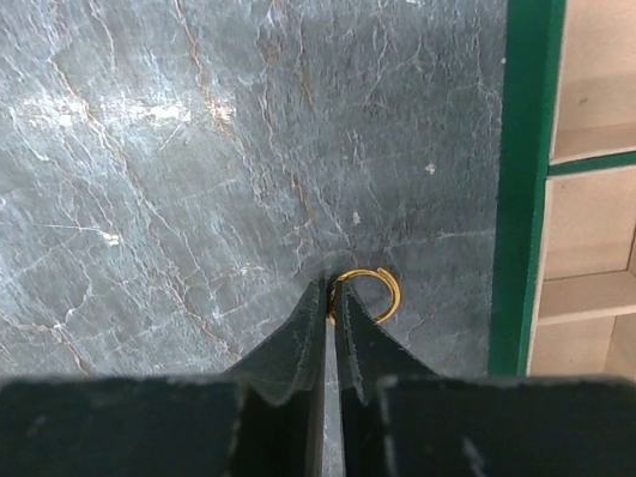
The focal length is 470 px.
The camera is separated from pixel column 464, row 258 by 0.148 meters.
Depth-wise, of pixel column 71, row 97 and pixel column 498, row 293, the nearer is pixel column 71, row 97.
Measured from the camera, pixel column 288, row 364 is 0.085 meters away.
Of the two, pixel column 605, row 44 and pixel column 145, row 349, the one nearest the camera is pixel column 605, row 44.
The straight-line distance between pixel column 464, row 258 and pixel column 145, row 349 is 0.111 meters.
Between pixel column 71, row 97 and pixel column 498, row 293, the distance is 0.136 meters.
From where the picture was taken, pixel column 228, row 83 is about 0.121 meters away.
